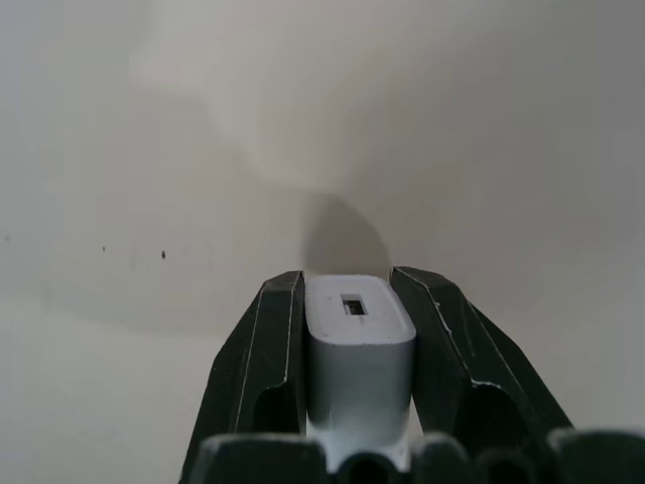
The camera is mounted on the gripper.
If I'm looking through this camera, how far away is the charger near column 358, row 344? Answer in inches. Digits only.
2.9
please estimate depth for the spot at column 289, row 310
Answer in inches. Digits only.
2.9
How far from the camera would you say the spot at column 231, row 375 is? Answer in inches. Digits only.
2.4
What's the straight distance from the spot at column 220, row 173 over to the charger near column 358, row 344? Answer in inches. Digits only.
2.4
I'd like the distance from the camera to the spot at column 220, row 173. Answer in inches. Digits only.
4.2
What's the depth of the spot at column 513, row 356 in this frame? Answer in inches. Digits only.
2.5
